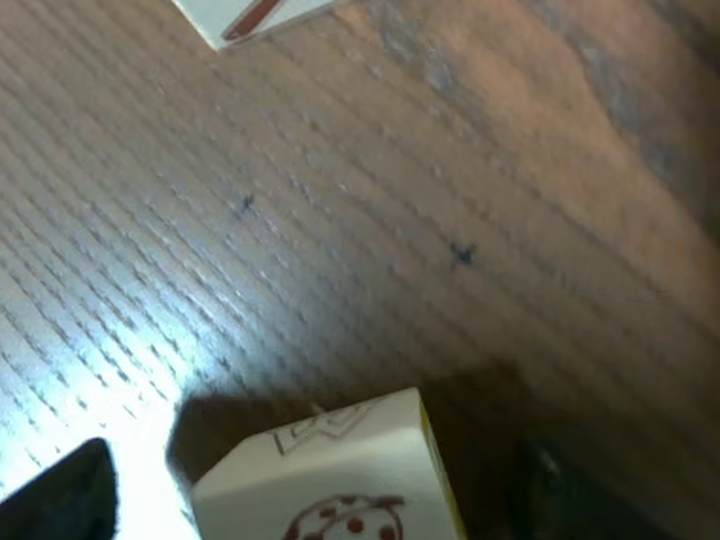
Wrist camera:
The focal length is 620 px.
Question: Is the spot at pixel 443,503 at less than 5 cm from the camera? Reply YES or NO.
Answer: NO

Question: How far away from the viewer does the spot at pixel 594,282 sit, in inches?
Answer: 4.0 in

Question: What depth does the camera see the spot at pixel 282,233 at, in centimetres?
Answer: 10.6 cm

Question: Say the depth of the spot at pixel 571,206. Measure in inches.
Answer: 4.1 in

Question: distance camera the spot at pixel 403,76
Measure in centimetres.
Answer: 10.6 cm

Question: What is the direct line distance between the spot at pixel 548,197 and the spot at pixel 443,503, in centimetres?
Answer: 5.4 cm

